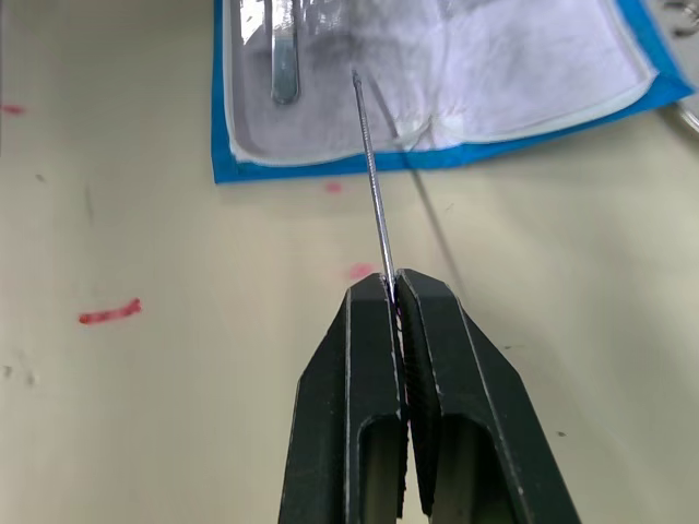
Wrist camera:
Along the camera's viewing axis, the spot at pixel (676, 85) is 163 millimetres out.
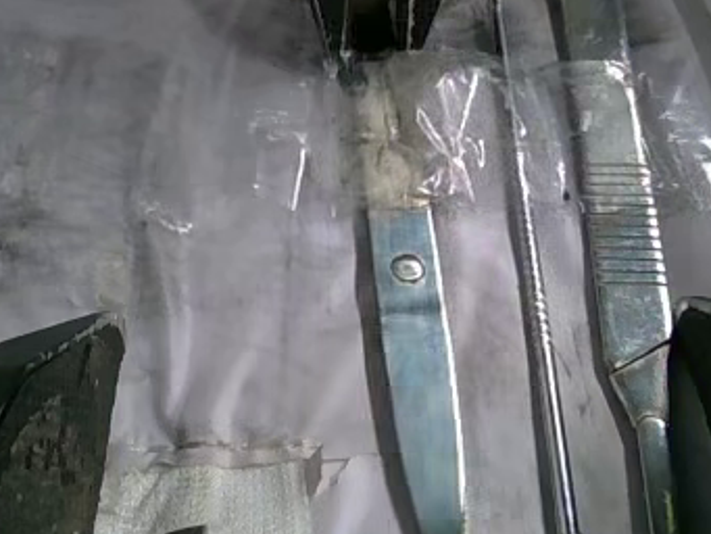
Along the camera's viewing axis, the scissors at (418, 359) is 101 millimetres out.
